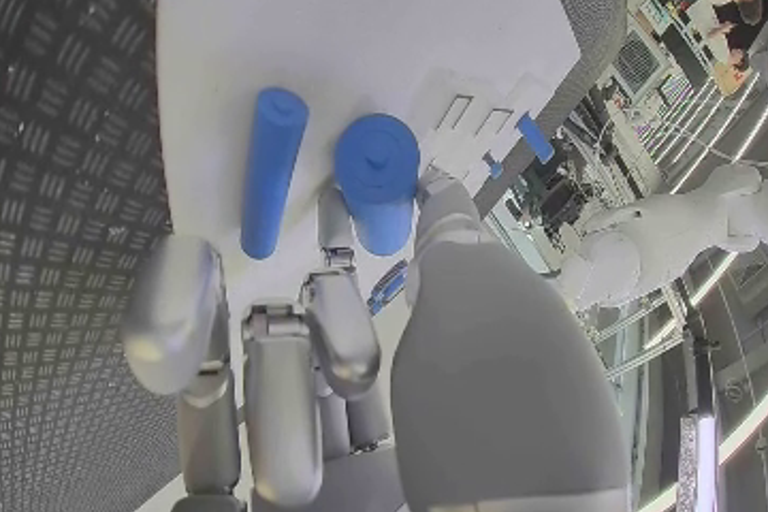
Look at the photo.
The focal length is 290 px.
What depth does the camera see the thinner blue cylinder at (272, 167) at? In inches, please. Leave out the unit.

2.7

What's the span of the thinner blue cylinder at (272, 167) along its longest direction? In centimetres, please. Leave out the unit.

4.7

